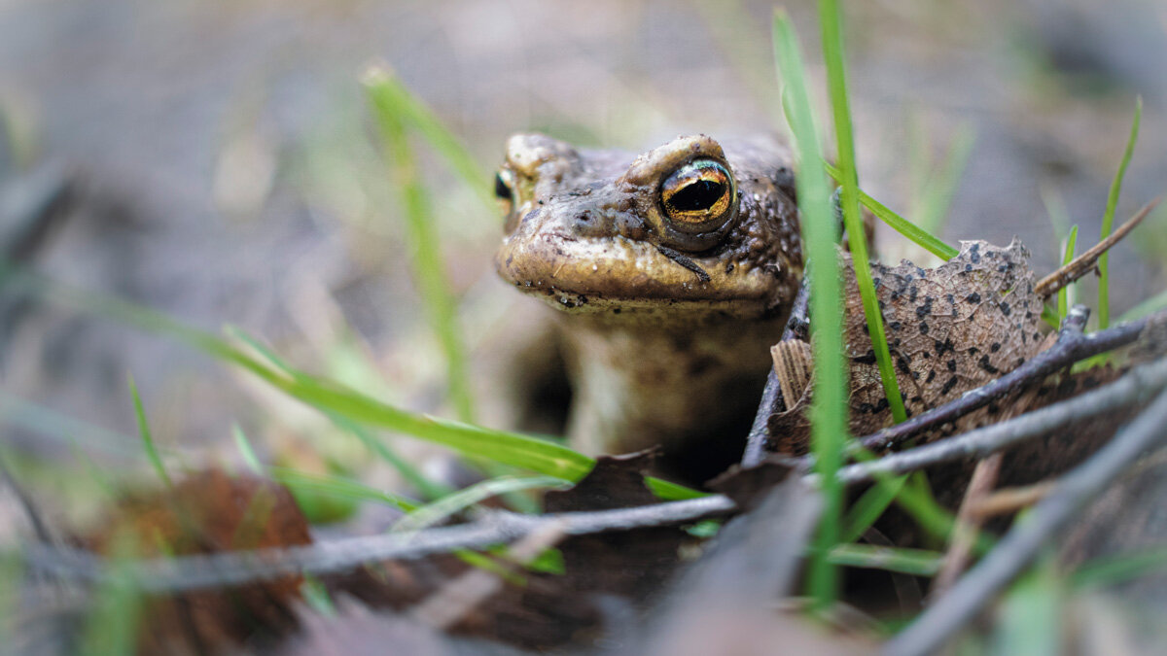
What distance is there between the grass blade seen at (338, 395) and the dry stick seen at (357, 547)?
About 2 centimetres.
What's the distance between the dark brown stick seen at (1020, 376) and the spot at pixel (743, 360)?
About 5 centimetres.
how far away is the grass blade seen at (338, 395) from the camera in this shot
About 13 centimetres.
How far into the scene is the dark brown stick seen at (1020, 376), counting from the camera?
About 11 centimetres.
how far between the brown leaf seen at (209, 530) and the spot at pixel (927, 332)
About 11 centimetres.
